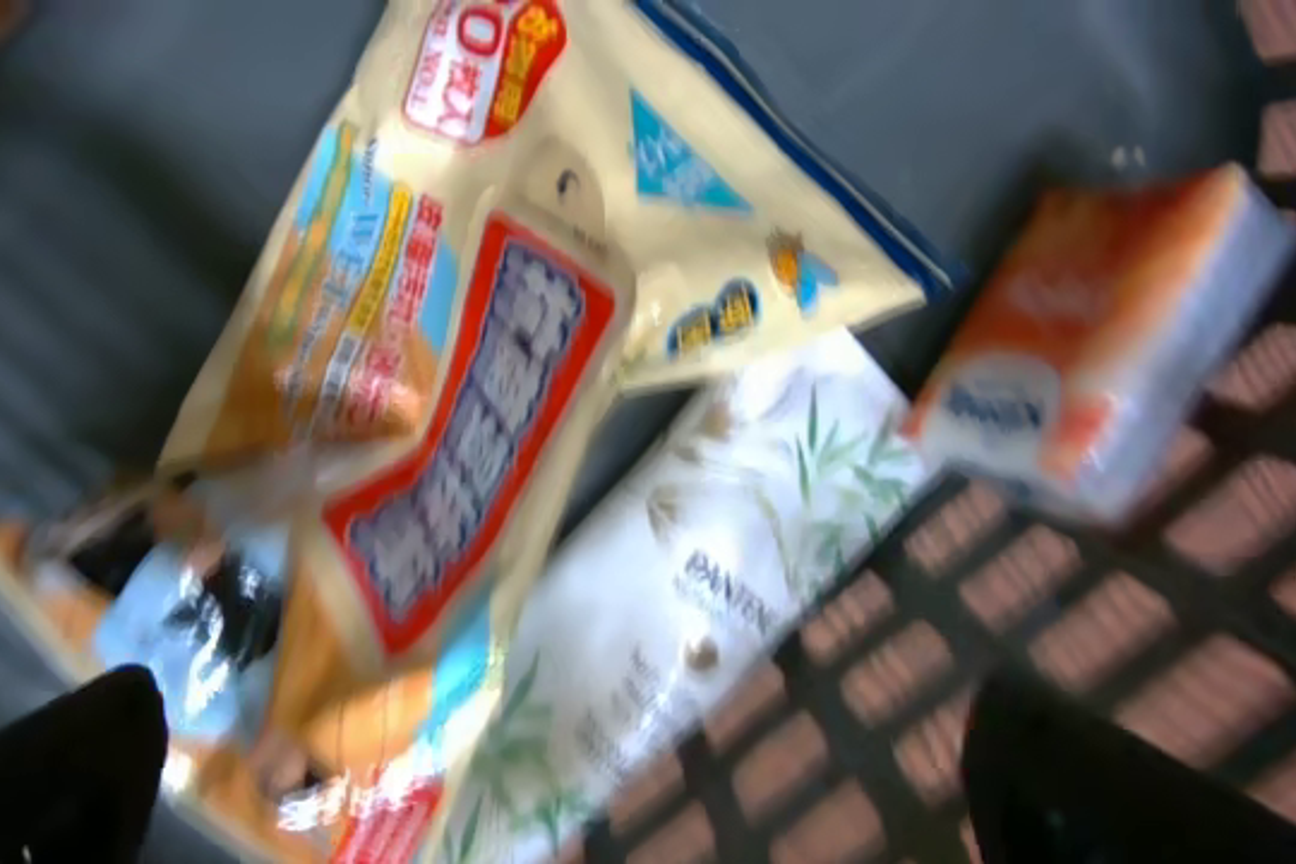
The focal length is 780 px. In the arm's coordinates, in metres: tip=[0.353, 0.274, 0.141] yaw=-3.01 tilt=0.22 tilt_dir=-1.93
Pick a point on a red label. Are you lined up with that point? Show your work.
Red label: at (416, 524)
Going straight down, the gripper lands at: (516, 544)
Gap right in the picture ~ -0.020 m
Gap up in the picture ~ -0.006 m (measured parallel to the ground, though from here the point appears above the landing spot)
Picture right, in the arm's axes = (cos(yaw), sin(yaw)) = (cos(-3.01), sin(-3.01)) = (-0.991, -0.131)
Picture up, in the arm's axes = (-sin(yaw), cos(yaw)) = (0.131, -0.991)
Move = gap right * picture right + gap up * picture up = -0.020 * (-0.991, -0.131) + (-0.006) * (0.131, -0.991) = (0.019, 0.009) m
Target = tip + move = (0.353, 0.274) + (0.019, 0.009) = (0.372, 0.283) m
Distance to move = sqrt(0.019**2 + 0.009**2) = 0.021 m
Lined up (within 0.02 m)? 0.021 >= 0.02, so no
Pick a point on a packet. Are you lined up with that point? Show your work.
Packet: at (1136, 274)
Going straight down, the gripper lands at: (516, 544)
Gap right in the picture ~ 0.140 m
Gap up in the picture ~ 0.048 m
Picture right, in the arm's axes = (cos(yaw), sin(yaw)) = (cos(-3.01), sin(-3.01)) = (-0.991, -0.131)
Picture up, in the arm's axes = (-sin(yaw), cos(yaw)) = (0.131, -0.991)
Move = gap right * picture right + gap up * picture up = 0.140 * (-0.991, -0.131) + 0.048 * (0.131, -0.991) = (-0.132, -0.066) m
Target = tip + move = (0.353, 0.274) + (-0.132, -0.066) = (0.221, 0.208) m
Distance to move = sqrt((-0.132)**2 + (-0.066)**2) = 0.148 m
Lined up (within 0.02 m)? 0.148 >= 0.02, so no
